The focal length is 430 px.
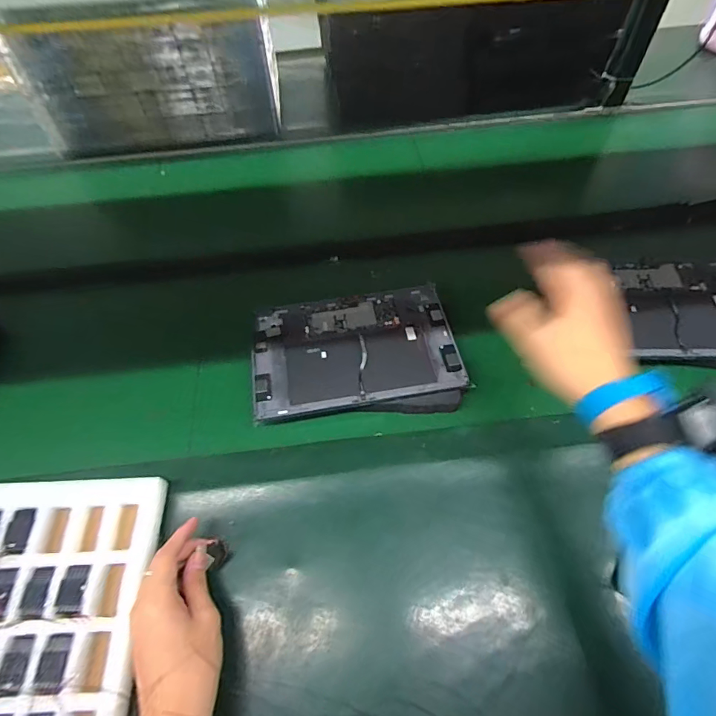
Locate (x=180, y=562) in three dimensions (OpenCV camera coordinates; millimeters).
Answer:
(-161, 185, 388)

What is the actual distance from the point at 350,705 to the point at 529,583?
0.193 meters

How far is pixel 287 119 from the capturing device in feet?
3.450

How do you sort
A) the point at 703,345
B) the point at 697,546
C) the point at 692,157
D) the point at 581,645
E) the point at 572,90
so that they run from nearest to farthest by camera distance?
the point at 697,546
the point at 581,645
the point at 703,345
the point at 572,90
the point at 692,157

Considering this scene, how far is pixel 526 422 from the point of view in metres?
0.490

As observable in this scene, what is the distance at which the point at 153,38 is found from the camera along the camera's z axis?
0.739 m

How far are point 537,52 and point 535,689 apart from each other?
101.7cm

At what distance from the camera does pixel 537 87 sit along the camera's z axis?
876 millimetres

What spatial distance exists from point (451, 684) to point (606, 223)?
0.652 meters

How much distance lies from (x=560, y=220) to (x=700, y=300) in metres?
0.232

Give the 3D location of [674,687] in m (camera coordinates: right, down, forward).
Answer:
(0.204, 0.213, 0.277)

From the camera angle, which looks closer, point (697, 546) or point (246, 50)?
point (697, 546)

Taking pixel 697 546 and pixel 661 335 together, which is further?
pixel 661 335

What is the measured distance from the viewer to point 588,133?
2.994 ft

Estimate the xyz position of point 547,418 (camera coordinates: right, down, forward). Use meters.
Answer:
(0.217, 0.069, 0.490)

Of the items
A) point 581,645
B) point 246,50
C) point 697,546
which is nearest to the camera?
point 697,546

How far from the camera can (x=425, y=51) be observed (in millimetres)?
811

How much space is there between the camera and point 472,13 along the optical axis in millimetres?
778

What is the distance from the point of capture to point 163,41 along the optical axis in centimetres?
74.6

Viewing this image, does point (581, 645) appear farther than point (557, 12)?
No

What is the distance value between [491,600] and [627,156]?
0.999m

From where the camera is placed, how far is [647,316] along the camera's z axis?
0.546 metres

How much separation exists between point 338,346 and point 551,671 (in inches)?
14.94
